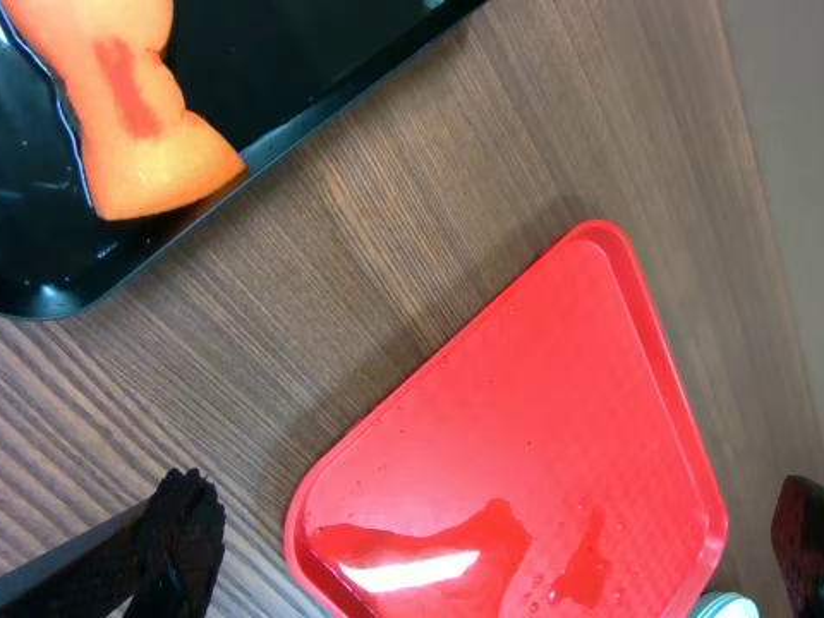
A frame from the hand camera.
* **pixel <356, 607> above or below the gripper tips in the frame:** below
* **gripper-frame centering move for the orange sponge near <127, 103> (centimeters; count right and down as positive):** -12.9, -5.2
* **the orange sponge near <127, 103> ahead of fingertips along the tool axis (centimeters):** 13.5
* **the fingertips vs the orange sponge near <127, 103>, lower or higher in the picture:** lower
